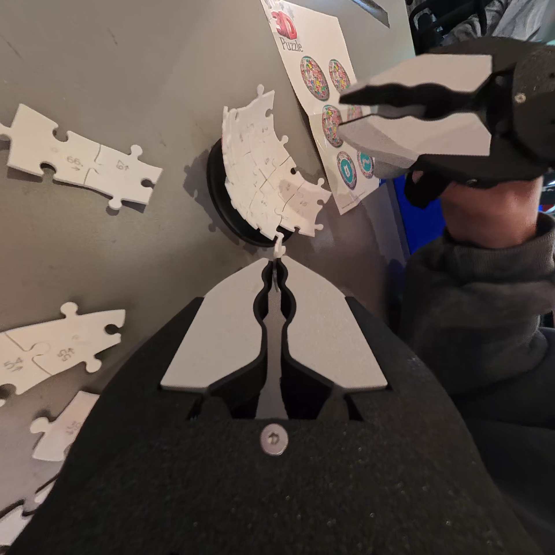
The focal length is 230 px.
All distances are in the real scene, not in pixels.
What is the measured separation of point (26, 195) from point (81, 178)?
0.022 m

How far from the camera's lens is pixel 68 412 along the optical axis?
10.5cm

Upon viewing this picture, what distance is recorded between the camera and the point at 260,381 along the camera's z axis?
0.243ft

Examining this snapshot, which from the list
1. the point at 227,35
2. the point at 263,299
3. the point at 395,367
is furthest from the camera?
the point at 227,35

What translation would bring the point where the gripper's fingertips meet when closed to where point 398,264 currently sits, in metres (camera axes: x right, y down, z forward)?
(0.190, -0.011, 0.221)

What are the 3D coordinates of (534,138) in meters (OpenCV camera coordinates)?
(0.150, -0.081, 0.136)

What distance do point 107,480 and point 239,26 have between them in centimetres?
28.2

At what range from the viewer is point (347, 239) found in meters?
0.275

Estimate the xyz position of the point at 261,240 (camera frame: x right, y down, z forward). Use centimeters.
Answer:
(-1.2, -2.9, 18.3)

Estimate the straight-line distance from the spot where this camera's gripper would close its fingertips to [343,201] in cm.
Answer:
16.9

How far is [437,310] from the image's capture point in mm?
252

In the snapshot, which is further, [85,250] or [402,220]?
[402,220]

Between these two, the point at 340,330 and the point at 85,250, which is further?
the point at 85,250

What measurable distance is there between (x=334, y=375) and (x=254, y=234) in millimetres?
131

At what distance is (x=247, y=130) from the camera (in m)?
0.157

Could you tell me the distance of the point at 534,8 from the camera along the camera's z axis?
1226 mm

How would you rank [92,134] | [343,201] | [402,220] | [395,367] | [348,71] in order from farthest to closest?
[402,220], [348,71], [343,201], [92,134], [395,367]

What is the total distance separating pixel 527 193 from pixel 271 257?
0.201 meters

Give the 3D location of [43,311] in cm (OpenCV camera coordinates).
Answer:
(-10.5, 1.5, 10.4)

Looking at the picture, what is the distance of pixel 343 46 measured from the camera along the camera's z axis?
0.977 ft

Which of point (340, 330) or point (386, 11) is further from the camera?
point (386, 11)

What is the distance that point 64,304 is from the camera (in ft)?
0.344

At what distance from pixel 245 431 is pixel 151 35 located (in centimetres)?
21.7

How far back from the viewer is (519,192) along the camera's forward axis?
175mm

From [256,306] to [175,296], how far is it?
74mm

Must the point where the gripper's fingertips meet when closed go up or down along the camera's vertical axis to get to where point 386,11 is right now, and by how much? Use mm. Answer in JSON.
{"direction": "up", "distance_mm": 451}

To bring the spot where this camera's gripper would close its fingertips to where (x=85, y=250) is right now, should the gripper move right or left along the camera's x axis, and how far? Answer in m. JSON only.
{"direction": "left", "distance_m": 0.094}
